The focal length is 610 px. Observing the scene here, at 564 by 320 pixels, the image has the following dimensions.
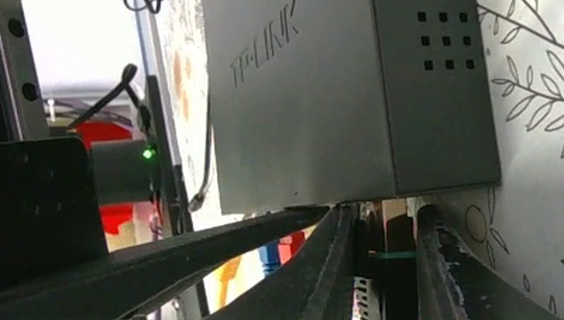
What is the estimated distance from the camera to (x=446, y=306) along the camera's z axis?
0.081 m

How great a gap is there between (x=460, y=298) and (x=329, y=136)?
6.6cm

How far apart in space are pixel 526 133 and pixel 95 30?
32.66 inches

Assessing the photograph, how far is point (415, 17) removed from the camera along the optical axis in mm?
119

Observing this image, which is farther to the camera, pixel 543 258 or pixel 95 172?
pixel 95 172

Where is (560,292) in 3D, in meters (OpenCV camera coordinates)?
(0.052, 0.025, 0.108)

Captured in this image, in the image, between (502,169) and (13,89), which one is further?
(13,89)

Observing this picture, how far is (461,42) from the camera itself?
0.121m

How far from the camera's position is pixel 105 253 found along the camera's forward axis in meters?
0.204

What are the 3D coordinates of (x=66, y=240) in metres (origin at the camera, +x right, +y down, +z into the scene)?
(-0.062, 0.023, 0.194)

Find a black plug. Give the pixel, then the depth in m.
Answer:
(392, 282), 0.134 m

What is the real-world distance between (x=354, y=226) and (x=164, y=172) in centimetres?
49.1

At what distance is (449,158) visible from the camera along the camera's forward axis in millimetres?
118

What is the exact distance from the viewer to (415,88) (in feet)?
0.386

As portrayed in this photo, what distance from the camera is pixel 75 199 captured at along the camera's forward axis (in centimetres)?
19.9

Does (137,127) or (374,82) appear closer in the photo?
(374,82)

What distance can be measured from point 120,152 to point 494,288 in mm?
548

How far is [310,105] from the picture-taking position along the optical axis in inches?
5.97
